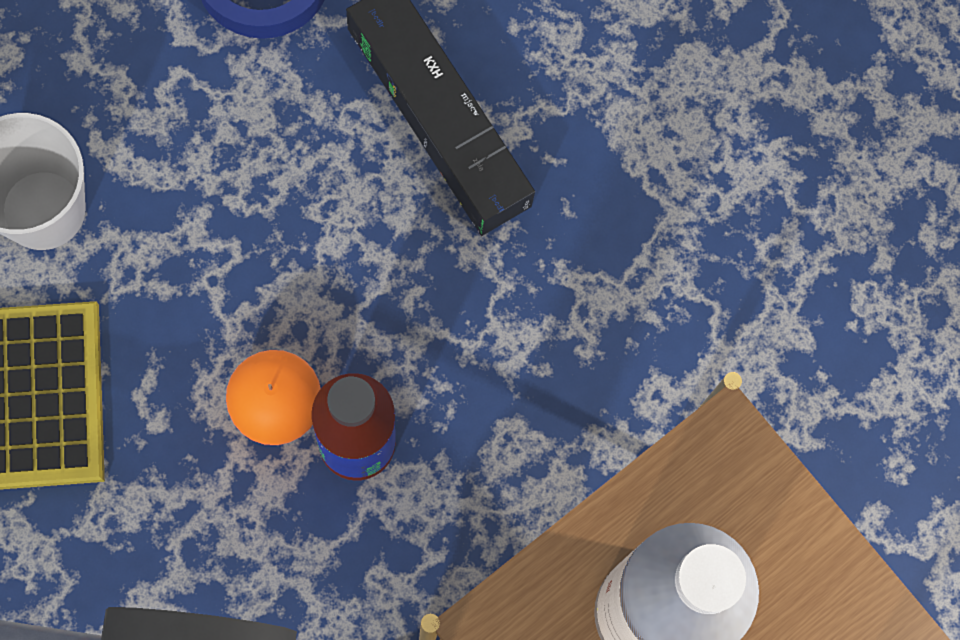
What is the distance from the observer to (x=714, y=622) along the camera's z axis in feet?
2.731

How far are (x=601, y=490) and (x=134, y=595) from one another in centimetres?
41.2

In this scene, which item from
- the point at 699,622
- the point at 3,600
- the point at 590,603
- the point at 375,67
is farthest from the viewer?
the point at 375,67

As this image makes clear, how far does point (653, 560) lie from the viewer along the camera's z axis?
850 mm

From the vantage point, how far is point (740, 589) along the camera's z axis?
805 mm

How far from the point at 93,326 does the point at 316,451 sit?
0.184 metres

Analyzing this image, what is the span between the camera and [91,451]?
1275 mm

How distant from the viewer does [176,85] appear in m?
1.357

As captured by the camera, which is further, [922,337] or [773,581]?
[922,337]

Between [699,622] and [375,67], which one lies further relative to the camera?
[375,67]

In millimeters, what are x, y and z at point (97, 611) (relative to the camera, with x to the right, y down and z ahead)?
(-267, 204, 1262)

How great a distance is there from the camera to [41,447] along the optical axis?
127.1cm

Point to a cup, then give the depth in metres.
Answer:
[39,182], 1.330 metres

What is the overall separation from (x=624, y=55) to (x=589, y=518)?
486 millimetres

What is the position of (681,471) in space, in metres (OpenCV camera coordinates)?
(0.114, 0.085, 1.018)

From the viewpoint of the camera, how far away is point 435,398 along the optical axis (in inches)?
51.50

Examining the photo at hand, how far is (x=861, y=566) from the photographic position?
100.9 cm

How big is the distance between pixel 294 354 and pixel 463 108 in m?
0.220
